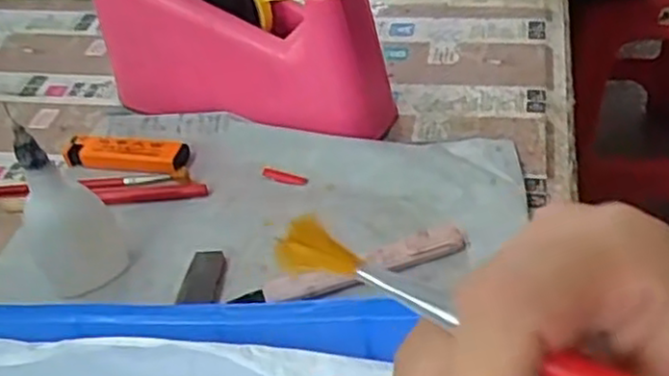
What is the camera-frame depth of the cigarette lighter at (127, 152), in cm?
46.9
